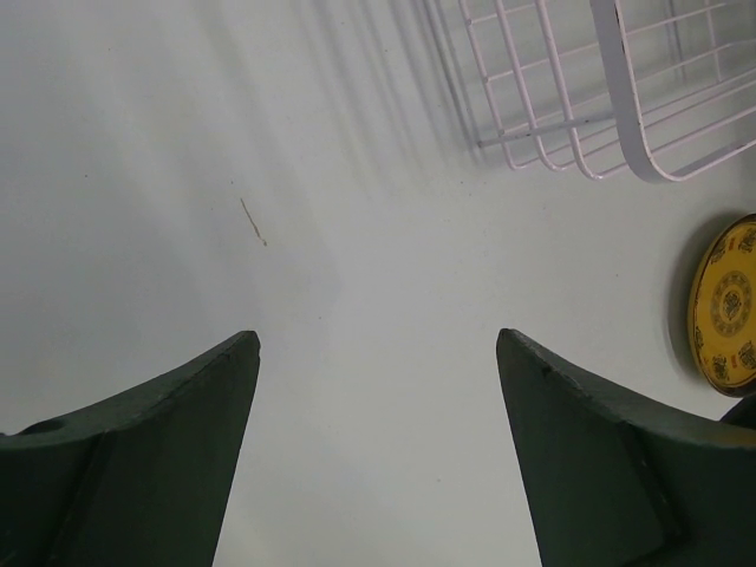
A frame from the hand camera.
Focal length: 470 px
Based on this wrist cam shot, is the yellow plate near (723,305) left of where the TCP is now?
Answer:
no
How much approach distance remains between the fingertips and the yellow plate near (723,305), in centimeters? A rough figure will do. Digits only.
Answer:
14
